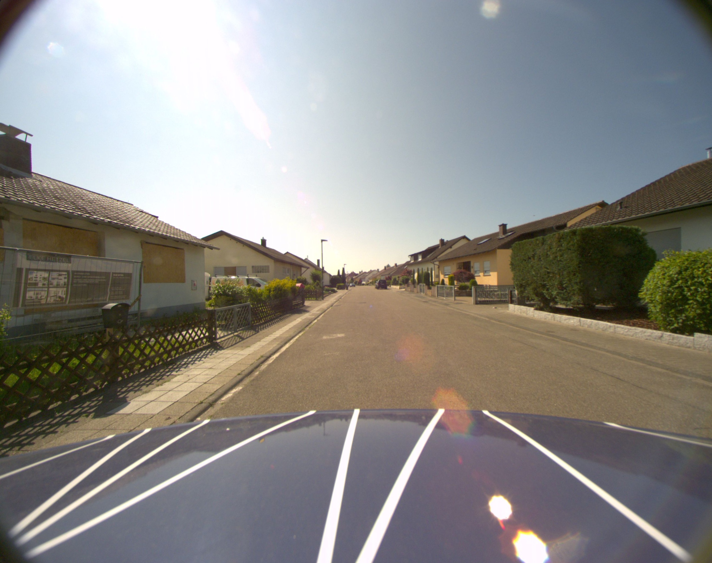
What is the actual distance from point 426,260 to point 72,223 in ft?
141

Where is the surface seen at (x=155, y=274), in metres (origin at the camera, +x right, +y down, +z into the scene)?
(-8.33, -0.40, 10.30)

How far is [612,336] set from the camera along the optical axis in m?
6.46

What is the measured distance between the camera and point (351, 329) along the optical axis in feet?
28.1

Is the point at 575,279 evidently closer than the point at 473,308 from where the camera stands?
Yes

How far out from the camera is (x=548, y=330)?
7690 millimetres

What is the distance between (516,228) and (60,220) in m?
31.8

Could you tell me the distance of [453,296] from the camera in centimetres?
1773

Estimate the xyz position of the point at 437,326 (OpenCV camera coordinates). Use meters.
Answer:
(2.82, 1.48, 8.82)

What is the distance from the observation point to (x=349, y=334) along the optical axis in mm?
7876

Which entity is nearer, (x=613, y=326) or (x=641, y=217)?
(x=613, y=326)

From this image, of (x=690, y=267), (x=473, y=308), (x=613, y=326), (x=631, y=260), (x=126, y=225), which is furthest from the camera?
(x=473, y=308)

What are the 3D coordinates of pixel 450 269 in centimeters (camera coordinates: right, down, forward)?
(1132, -175, 3040)

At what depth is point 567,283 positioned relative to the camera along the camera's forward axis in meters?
7.81

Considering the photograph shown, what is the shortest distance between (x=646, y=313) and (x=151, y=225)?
1804 centimetres

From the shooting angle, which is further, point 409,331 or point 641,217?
point 641,217

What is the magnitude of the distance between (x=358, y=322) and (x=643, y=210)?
39.4ft

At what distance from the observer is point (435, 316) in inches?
436

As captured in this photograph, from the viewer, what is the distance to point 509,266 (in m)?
10.7

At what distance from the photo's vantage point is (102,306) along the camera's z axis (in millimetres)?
5092

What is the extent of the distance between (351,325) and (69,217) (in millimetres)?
8661

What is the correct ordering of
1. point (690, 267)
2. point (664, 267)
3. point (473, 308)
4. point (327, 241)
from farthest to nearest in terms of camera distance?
point (327, 241) > point (473, 308) > point (664, 267) > point (690, 267)

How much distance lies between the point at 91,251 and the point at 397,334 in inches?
400
